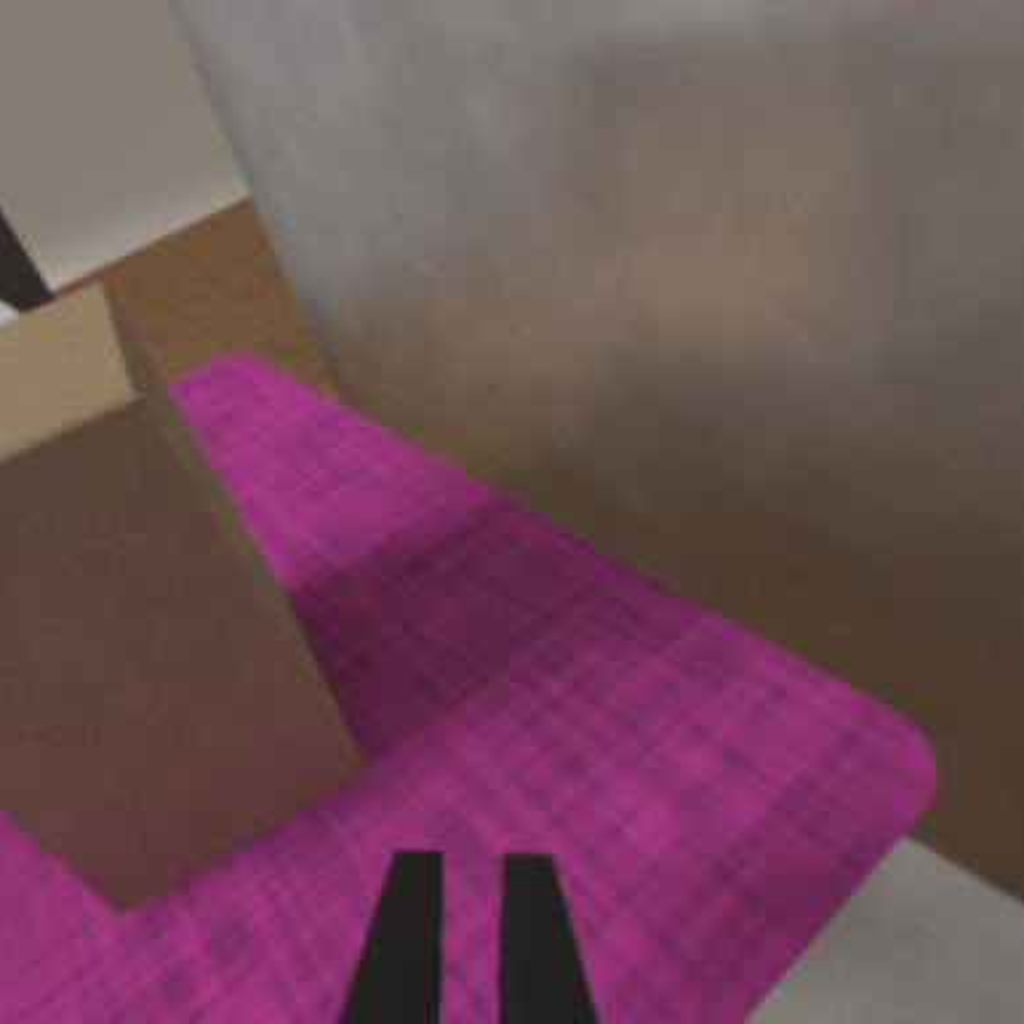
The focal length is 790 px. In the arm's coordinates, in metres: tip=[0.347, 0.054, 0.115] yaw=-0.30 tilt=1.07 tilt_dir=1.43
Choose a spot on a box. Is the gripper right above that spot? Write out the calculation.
Box: at (62, 601)
Where the gripper would land if it went straight down: (518, 1001)
Offset right in the picture ~ -0.050 m
Offset up in the picture ~ 0.032 m
Picture right, in the arm's axes = (cos(yaw), sin(yaw)) = (cos(-0.30), sin(-0.30)) = (0.955, -0.296)
Picture up, in the arm's axes = (-sin(yaw), cos(yaw)) = (0.296, 0.955)
Move = offset right * picture right + offset up * picture up = -0.050 * (0.955, -0.296) + 0.032 * (0.296, 0.955) = (-0.038, 0.045) m
Target = tip + move = (0.347, 0.054) + (-0.038, 0.045) = (0.309, 0.099) m
Length of the move = sqrt((-0.038)**2 + 0.045**2) = 0.059 m
Lined up (within 0.02 m)? 0.059 >= 0.02, so no
